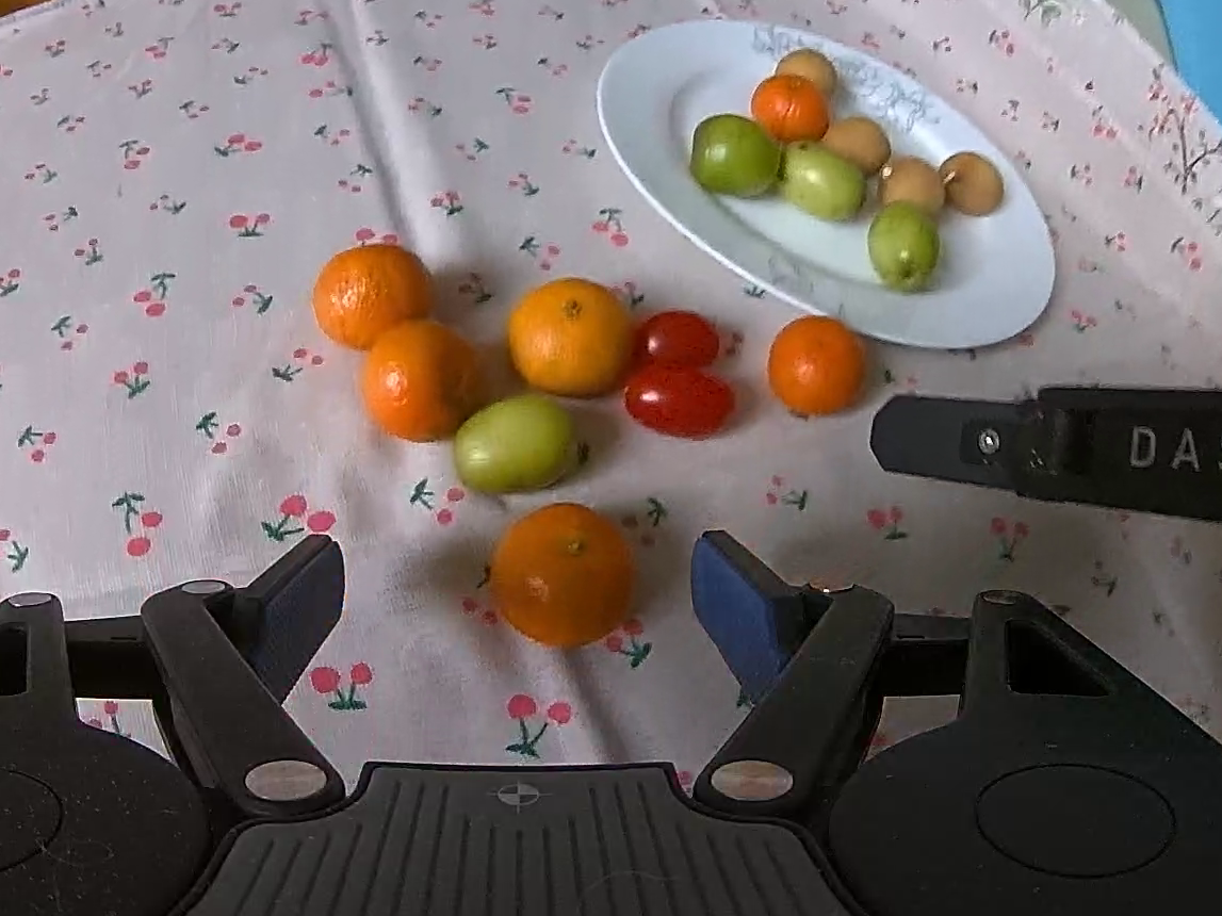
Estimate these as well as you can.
To tow the cherry-print cloth @ [95, 218] further from the centre of the photo, which side of it should the rope be tied to, left or right? Answer: left
If you counted objects on each side of the photo's vertical midline, which side's count, right or left, would include the cherry-print cloth @ [95, 218]? Answer: left
